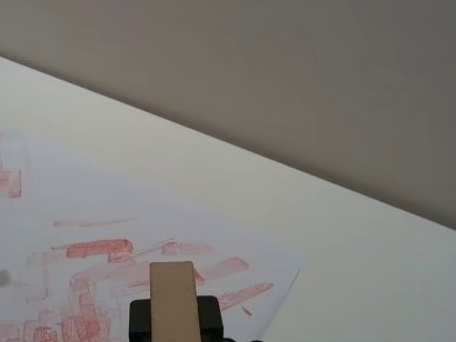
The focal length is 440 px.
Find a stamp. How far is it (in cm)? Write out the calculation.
Pixel: (175, 325)
Opposite edges: (150, 331), (199, 330)
Apparent span = sqrt((199 - 150)^2 + (331 - 330)^2) = 49 px
Real span ≈ 1.7 cm
Depth = focal length * real span / apparent span = 440 * 1.7 / 49 = 15.3 cm
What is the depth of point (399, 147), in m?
0.32
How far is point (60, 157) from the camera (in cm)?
35.6
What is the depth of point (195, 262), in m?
0.28
